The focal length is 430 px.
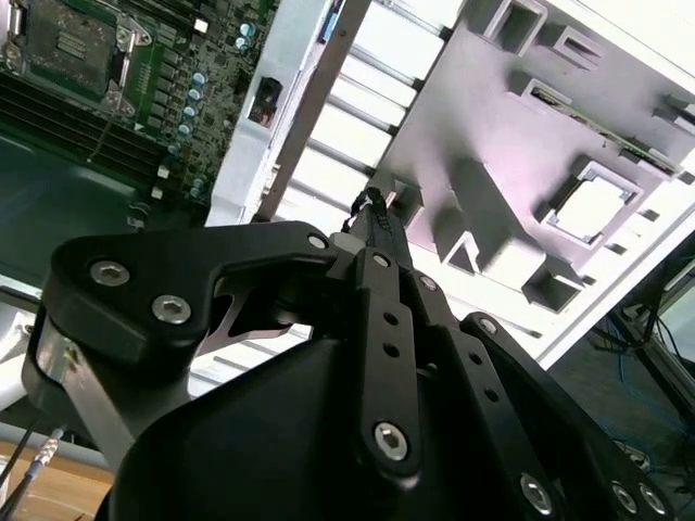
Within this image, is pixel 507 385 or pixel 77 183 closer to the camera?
pixel 507 385

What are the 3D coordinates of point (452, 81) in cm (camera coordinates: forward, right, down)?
(32.4, 8.0, -13.3)

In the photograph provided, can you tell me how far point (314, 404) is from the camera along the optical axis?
0.244ft

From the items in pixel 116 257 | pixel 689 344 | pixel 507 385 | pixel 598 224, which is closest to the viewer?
pixel 116 257

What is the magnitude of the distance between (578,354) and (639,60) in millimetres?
1477

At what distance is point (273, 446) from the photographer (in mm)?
64

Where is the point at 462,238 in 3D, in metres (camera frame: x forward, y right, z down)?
(0.350, 0.094, -0.015)

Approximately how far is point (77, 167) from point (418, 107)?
0.929 feet

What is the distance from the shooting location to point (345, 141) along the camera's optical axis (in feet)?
1.171

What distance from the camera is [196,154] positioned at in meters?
0.346

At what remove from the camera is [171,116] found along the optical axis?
331 mm

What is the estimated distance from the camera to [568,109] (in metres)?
0.311

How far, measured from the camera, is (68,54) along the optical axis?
308 mm

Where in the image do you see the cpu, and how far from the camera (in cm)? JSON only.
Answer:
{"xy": [592, 207], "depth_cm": 35.5}

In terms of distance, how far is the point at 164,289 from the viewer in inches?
3.11

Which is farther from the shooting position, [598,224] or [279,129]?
[598,224]

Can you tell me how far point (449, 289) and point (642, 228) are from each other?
0.598ft

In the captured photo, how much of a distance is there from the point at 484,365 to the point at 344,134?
28.8 centimetres
